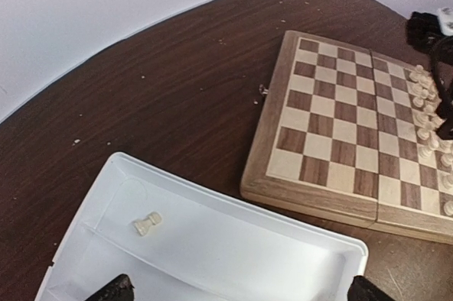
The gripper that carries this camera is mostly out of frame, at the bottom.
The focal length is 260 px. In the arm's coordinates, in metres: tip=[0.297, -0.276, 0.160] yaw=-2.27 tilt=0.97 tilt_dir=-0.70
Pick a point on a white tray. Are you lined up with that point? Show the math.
White tray: pixel (227, 267)
Going straight down, the gripper lands at: (241, 298)
Offset right in the image ≈ -0.014 m
Offset up in the image ≈ 0.030 m
Image right, in the arm's axes = (cos(yaw), sin(yaw)) = (cos(-2.27), sin(-2.27)) = (-0.644, -0.765)
Image up, in the arm's axes = (-sin(yaw), cos(yaw)) = (0.765, -0.644)
Move = offset right × image right + offset up × image up = -0.014 × (-0.644, -0.765) + 0.030 × (0.765, -0.644) = (0.032, -0.009) m
Goal = tip + move = (0.297, -0.276) + (0.032, -0.009) = (0.329, -0.285) m
Distance to move = √(0.032² + (-0.009)²) = 0.033 m
Lined up (within 0.02 m)? 0.033 ≥ 0.02, so no
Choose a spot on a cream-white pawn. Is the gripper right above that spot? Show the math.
Cream-white pawn: pixel (142, 225)
Going straight down, the gripper lands at: (241, 298)
Offset right in the image ≈ -0.100 m
Offset up in the image ≈ 0.065 m
Image right, in the arm's axes = (cos(yaw), sin(yaw)) = (cos(-2.27), sin(-2.27)) = (-0.644, -0.765)
Image up, in the arm's axes = (-sin(yaw), cos(yaw)) = (0.765, -0.644)
Move = offset right × image right + offset up × image up = -0.100 × (-0.644, -0.765) + 0.065 × (0.765, -0.644) = (0.114, 0.035) m
Goal = tip + move = (0.297, -0.276) + (0.114, 0.035) = (0.411, -0.241) m
Distance to move = √(0.114² + 0.035²) = 0.119 m
Lined up (within 0.02 m)? 0.119 ≥ 0.02, so no
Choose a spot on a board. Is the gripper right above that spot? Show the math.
Board: pixel (334, 156)
Going straight down, the gripper lands at: (241, 298)
Offset right in the image ≈ 0.099 m
Offset up in the image ≈ 0.138 m
Image right, in the arm's axes = (cos(yaw), sin(yaw)) = (cos(-2.27), sin(-2.27)) = (-0.644, -0.765)
Image up, in the arm's axes = (-sin(yaw), cos(yaw)) = (0.765, -0.644)
Move = offset right × image right + offset up × image up = 0.099 × (-0.644, -0.765) + 0.138 × (0.765, -0.644) = (0.042, -0.165) m
Goal = tip + move = (0.297, -0.276) + (0.042, -0.165) = (0.339, -0.441) m
Distance to move = √(0.042² + (-0.165)²) = 0.170 m
Lined up (within 0.02 m)? 0.170 ≥ 0.02, so no
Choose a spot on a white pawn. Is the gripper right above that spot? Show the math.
White pawn: pixel (450, 208)
Going straight down, the gripper lands at: (241, 298)
Offset right in the image ≈ 0.237 m
Offset up in the image ≈ 0.068 m
Image right, in the arm's axes = (cos(yaw), sin(yaw)) = (cos(-2.27), sin(-2.27)) = (-0.644, -0.765)
Image up, in the arm's axes = (-sin(yaw), cos(yaw)) = (0.765, -0.644)
Move = offset right × image right + offset up × image up = 0.237 × (-0.644, -0.765) + 0.068 × (0.765, -0.644) = (-0.101, -0.225) m
Goal = tip + move = (0.297, -0.276) + (-0.101, -0.225) = (0.196, -0.501) m
Distance to move = √((-0.101)² + (-0.225)²) = 0.247 m
Lined up (within 0.02 m)? 0.247 ≥ 0.02, so no
